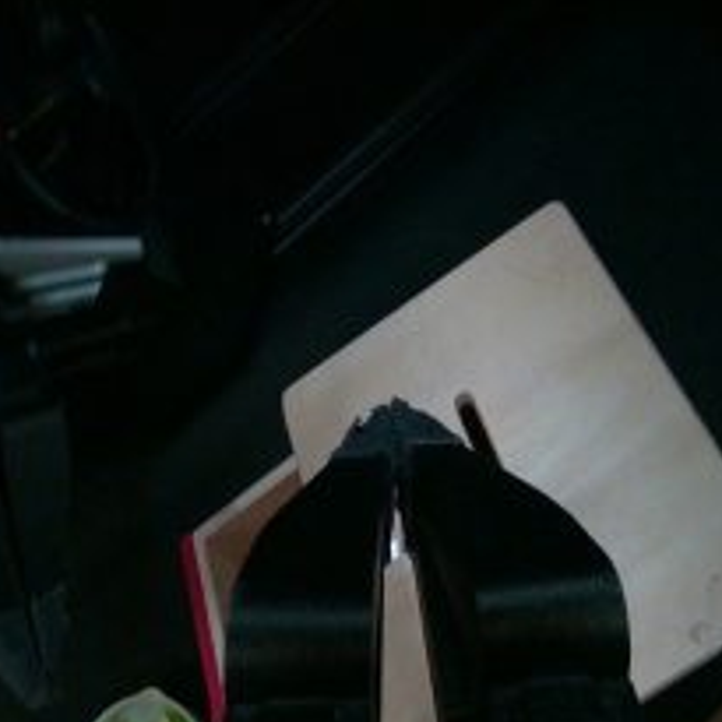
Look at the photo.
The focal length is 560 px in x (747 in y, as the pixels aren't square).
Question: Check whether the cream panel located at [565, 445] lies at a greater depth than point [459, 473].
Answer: Yes

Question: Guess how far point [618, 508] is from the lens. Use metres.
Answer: Somewhere near 0.202 metres.

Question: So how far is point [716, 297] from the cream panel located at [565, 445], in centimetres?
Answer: Roughly 19.3 centimetres.

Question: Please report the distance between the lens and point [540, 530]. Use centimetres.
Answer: Point [540, 530] sits about 8.2 centimetres away.

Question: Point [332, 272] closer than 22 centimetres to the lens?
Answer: No

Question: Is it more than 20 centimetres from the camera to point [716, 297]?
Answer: Yes

